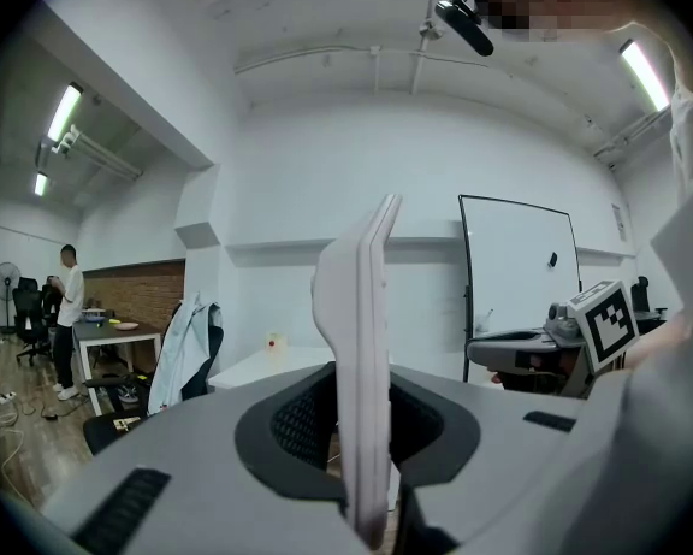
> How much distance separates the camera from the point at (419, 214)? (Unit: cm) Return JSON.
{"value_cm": 112.9}
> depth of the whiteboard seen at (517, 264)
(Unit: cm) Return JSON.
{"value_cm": 88.5}
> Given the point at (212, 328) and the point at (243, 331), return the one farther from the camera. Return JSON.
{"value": "point at (243, 331)"}
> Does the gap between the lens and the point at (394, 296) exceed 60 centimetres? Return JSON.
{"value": true}
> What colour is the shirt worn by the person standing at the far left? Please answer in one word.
White
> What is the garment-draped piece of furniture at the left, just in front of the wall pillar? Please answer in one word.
Chair
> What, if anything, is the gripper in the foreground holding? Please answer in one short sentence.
The gripper is holding a thin, pale pinkish-white object seen edge-on.
